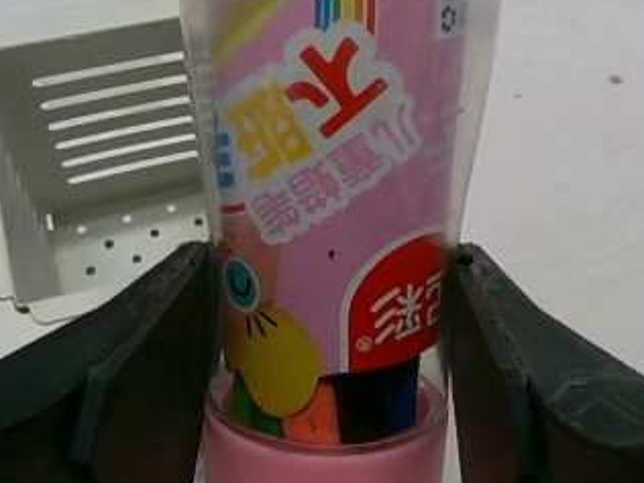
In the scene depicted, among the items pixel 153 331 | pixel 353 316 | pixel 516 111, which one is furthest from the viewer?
pixel 516 111

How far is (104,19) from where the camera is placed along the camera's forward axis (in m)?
0.227

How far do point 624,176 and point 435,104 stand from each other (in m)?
0.285

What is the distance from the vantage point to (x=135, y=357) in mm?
95

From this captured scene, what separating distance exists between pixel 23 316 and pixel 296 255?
95 millimetres

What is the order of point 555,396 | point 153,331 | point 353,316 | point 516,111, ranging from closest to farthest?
point 555,396 → point 153,331 → point 353,316 → point 516,111

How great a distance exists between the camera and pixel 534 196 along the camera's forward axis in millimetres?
366

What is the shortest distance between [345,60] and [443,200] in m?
0.030

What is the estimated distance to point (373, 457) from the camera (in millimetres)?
132

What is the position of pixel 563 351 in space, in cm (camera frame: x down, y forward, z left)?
(1.3, 9.2, -2.8)

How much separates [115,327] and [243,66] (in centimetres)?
4.1

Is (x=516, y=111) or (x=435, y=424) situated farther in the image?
(x=516, y=111)

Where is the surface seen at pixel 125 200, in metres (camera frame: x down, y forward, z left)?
(-0.016, 0.317, 0.077)

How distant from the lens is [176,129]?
0.277m

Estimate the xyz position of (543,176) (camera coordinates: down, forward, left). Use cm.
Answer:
(-3.1, 37.0, -10.4)

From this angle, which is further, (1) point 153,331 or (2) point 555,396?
(1) point 153,331

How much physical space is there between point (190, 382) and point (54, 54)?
14.0 cm

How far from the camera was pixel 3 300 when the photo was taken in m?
0.191

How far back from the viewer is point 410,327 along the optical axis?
13.0cm

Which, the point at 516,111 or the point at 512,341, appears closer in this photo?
the point at 512,341

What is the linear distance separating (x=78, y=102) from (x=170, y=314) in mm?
155

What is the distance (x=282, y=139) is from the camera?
4.59 inches

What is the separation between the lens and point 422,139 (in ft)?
0.393
